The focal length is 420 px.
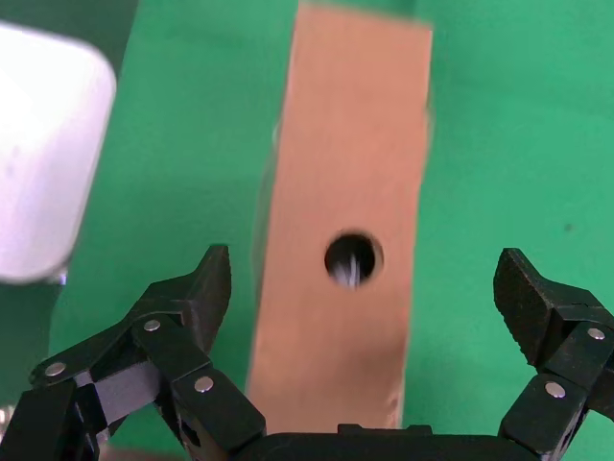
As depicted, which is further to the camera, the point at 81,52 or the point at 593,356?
the point at 81,52

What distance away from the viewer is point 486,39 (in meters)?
0.400

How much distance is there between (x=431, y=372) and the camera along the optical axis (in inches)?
14.32

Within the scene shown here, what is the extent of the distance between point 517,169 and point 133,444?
1.387 ft

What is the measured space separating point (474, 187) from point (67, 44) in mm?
417

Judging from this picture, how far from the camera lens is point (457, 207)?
379 millimetres

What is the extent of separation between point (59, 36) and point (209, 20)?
0.490 feet

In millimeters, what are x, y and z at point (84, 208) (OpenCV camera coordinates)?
(-203, -20, 400)

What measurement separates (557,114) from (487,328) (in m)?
0.217

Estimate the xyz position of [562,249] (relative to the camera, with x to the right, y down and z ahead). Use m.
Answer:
(0.237, 0.017, 0.369)

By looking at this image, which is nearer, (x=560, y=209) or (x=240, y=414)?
(x=240, y=414)

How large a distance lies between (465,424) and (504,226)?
18.2cm

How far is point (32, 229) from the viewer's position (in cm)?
40.9

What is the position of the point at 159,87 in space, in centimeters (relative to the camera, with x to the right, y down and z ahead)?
(-13.9, -13.6, 41.1)

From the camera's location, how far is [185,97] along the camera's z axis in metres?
0.408

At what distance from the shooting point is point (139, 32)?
1.372 feet

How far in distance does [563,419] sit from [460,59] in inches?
15.62

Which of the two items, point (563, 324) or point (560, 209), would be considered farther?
point (560, 209)

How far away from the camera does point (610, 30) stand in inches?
15.51

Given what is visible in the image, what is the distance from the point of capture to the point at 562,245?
1.212 ft

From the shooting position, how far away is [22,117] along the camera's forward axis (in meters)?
0.422
